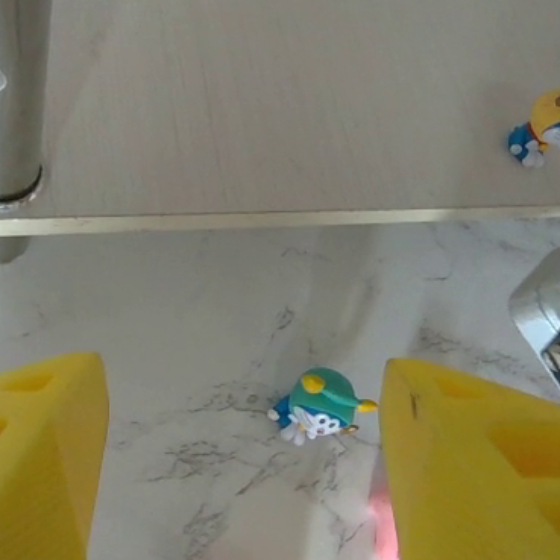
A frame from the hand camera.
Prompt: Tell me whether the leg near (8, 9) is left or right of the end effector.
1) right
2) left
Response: 2

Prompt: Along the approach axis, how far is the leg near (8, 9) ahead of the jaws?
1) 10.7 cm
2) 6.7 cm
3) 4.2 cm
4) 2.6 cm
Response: 2

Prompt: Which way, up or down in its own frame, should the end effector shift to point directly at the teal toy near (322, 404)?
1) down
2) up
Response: 1

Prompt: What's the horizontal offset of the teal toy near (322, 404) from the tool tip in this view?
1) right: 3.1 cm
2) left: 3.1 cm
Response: 1

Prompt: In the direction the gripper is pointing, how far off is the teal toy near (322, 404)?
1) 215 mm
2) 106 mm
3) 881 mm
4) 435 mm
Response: 2

